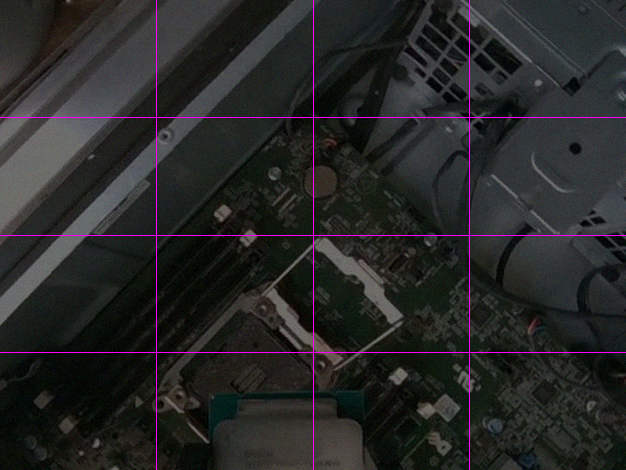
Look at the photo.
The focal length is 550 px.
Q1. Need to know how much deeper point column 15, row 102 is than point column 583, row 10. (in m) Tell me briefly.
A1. 0.078m, approximately.

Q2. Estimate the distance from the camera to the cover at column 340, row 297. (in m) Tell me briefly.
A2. The cover at column 340, row 297 sits about 0.327m away.

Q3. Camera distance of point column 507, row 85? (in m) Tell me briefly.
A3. The depth is 0.293m.

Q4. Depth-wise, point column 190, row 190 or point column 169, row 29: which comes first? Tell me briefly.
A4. Pretty sure it's point column 190, row 190.

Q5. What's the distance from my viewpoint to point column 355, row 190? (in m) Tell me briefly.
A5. The depth is 0.335m.

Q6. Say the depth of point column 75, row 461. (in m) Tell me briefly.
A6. Roughly 0.304m from the viewpoint.

